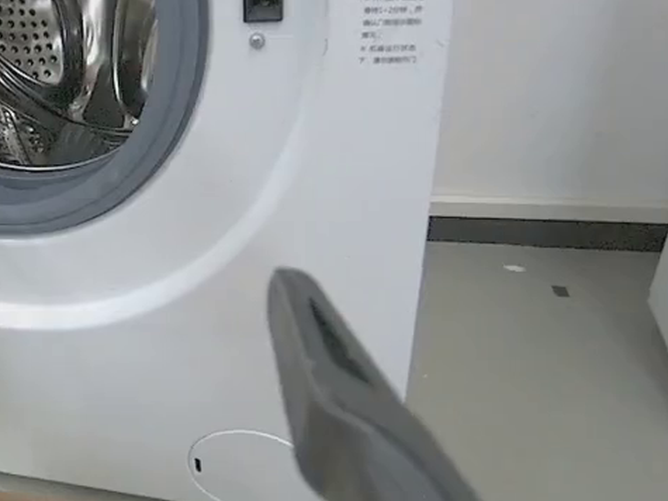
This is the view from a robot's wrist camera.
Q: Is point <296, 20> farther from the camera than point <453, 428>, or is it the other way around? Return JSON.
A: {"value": "point <453, 428>"}
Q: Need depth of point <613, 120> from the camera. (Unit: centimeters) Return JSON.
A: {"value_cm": 95.4}
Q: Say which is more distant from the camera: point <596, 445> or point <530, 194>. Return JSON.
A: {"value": "point <530, 194>"}
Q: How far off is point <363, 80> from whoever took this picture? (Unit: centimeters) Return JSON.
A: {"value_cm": 40.1}
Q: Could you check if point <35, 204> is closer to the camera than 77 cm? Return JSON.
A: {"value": true}
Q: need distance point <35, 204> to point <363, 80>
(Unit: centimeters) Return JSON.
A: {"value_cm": 25.0}
